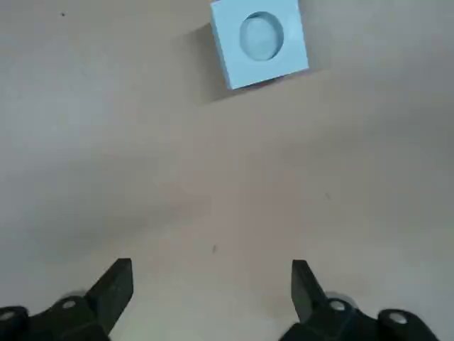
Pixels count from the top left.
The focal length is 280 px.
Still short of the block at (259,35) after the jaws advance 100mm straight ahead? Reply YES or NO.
YES
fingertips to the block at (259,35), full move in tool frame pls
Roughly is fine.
It's 40mm to the right, 185mm up and 177mm forward in the gripper's frame.
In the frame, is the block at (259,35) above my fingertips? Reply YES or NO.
YES.
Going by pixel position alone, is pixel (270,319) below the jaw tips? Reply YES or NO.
YES.
